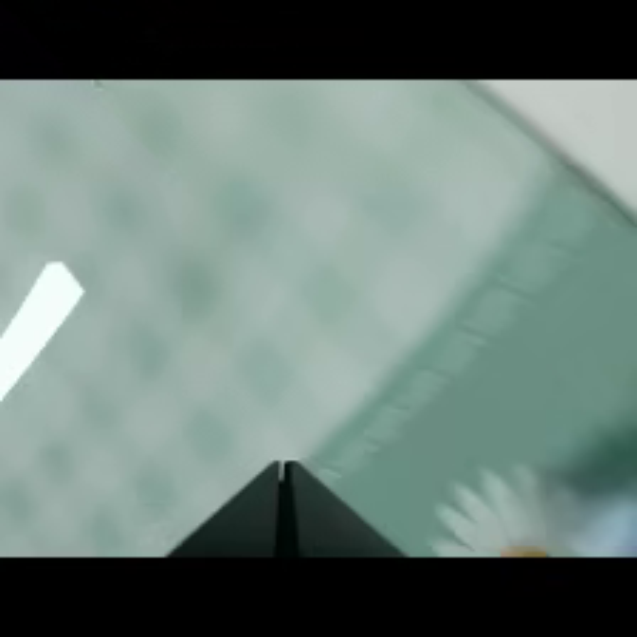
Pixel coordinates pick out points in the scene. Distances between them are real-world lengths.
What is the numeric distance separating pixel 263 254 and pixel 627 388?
0.829 ft

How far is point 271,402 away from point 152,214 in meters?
0.177

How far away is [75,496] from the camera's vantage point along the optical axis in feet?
1.955

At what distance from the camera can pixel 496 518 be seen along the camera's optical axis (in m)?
0.415

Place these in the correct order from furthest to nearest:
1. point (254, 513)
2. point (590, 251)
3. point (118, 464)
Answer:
1. point (118, 464)
2. point (590, 251)
3. point (254, 513)

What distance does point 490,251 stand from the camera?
406 mm

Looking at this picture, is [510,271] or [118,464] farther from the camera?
[118,464]

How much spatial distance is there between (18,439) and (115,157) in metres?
0.285

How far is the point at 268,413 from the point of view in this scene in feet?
1.620

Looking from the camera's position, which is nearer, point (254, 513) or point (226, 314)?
point (254, 513)

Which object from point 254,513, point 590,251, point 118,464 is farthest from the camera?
point 118,464

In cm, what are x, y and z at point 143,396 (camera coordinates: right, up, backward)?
(-11.2, -3.6, -54.8)

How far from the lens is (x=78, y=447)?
589 mm

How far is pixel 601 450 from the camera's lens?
384 mm

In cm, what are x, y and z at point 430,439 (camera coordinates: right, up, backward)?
(10.3, -5.7, -43.4)

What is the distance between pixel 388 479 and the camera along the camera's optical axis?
0.450m

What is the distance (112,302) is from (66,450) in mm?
150

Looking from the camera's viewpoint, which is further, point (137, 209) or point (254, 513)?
point (137, 209)

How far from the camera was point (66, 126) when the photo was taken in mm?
539

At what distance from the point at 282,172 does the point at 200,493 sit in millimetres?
260

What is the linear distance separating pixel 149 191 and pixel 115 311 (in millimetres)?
105

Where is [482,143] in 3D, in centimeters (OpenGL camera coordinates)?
(12.7, 13.0, -40.4)

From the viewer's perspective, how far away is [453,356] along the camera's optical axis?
42.3 centimetres
